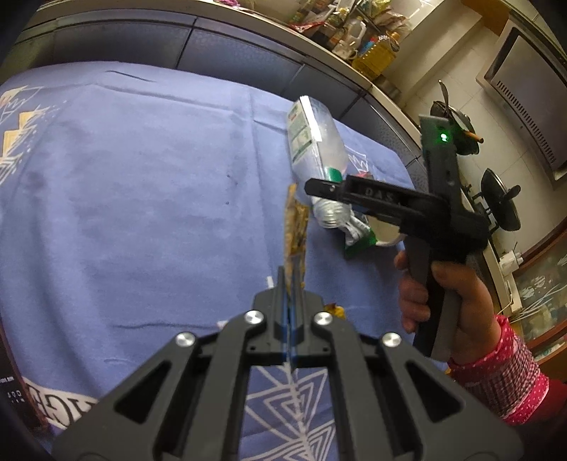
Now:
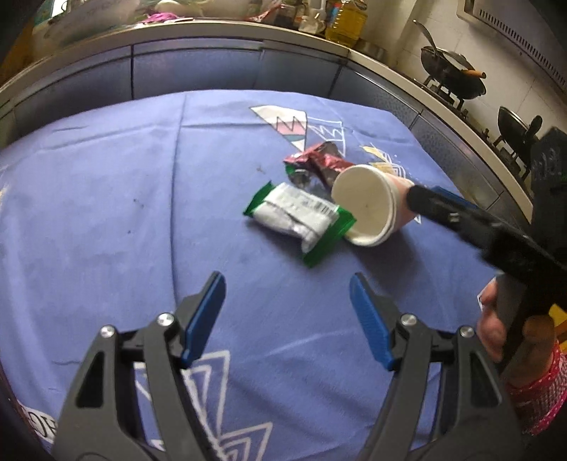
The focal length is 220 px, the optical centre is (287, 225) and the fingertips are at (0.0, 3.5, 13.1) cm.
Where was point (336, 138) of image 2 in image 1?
[363, 169]
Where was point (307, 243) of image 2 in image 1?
[352, 239]
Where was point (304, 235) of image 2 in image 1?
[351, 232]
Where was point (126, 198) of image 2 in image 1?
[219, 171]
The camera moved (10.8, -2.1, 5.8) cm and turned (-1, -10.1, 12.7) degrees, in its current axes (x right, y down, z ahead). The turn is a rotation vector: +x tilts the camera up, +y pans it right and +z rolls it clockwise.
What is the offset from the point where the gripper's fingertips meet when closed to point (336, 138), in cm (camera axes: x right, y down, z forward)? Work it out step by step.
Match in image 1: (363, 169)
Lens distortion: small
With the camera's turn undone = (363, 169) rotated by (1, 10.1, -12.7) degrees = (394, 139)
Shift in x = 394 - 336 = 58 px
Pixels from centre = 394 - 287 = 107 px
Depth = (focal length * move right - pixels from centre * move ahead) / shift = (220 * 10.8 - 107 * 5.8) / 58 = (2376 - 620.6) / 58 = 1755.4 / 58 = 30.3 cm
Right of the camera: about 7.4 cm
Down from the camera: about -12.9 cm
Offset = (right, down, depth) - fingertips = (7.4, -12.9, 30.3) - (0.0, 3.5, 13.1) = (7.4, -16.4, 17.2) cm
Would the fingertips close on that exact spot? no
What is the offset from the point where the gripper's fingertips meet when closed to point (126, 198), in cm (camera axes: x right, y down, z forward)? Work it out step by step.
Match in image 1: (219, 171)
Lens distortion: too large to triangulate
Depth by eye: about 16.5 cm
Right of the camera: about -15.1 cm
Down from the camera: about -2.5 cm
Offset = (right, down, depth) - fingertips = (-15.1, -2.5, 16.5) - (0.0, 3.5, 13.1) = (-15.1, -6.0, 3.4) cm
Would the fingertips close on that exact spot? no
